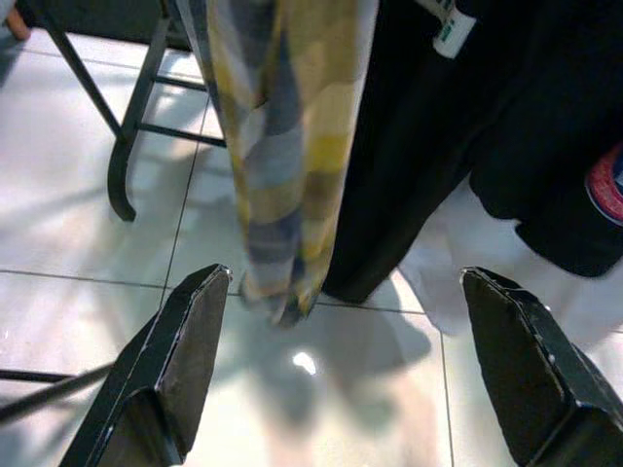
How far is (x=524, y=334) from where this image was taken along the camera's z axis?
0.081 metres

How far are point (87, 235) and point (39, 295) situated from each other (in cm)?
13.4

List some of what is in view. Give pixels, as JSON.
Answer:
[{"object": "plaid shirt", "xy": [281, 145]}, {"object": "black jacket", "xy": [506, 127]}]

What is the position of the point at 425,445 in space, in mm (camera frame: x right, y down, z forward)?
(206, 396, 723)

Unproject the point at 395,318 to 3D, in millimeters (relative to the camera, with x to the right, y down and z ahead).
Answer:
(167, 181, 808)

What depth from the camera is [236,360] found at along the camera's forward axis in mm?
723

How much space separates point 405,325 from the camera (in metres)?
0.806

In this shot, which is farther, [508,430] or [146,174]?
[146,174]

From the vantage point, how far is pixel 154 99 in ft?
2.982

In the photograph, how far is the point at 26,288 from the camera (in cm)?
71.5

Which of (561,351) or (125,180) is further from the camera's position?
(125,180)

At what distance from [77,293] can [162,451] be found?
77.2cm

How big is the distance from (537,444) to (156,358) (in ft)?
0.238

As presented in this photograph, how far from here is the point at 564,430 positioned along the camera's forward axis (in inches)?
2.69

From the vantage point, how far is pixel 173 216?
2.675 ft

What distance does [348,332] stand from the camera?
783 millimetres

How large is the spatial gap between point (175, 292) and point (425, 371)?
77.9 centimetres
